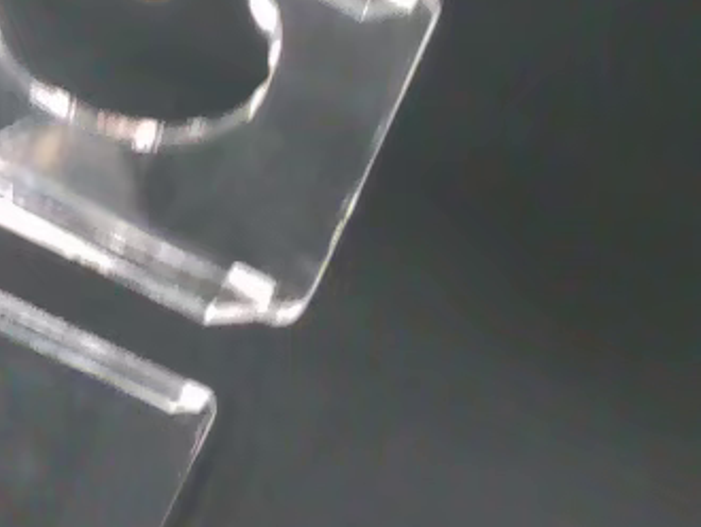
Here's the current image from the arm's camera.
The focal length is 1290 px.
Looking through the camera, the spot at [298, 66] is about 21cm away.
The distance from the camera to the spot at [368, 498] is 39cm.
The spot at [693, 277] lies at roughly 48cm from the camera.
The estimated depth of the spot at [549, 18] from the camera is 53cm.
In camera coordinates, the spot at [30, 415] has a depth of 37cm.
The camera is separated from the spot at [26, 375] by 37cm.
